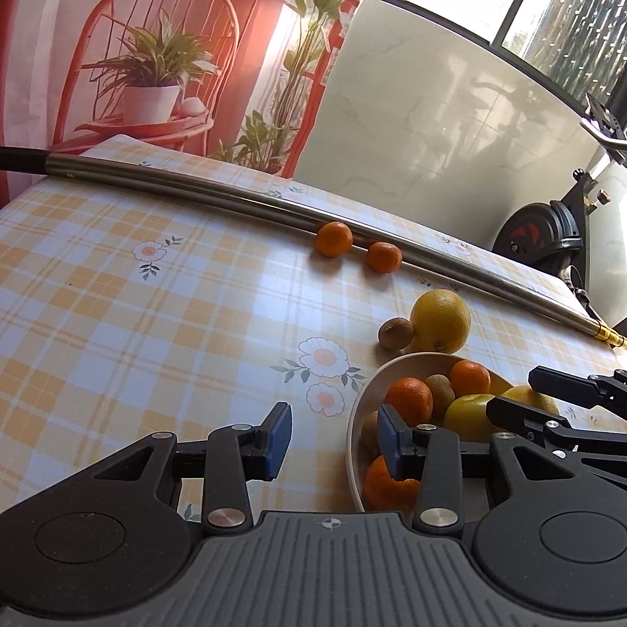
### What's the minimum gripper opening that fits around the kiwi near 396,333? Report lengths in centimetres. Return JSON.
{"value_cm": 2.8}

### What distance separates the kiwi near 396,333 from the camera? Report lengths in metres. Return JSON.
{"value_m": 0.285}

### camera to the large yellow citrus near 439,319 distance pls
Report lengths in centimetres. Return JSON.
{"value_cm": 28.3}

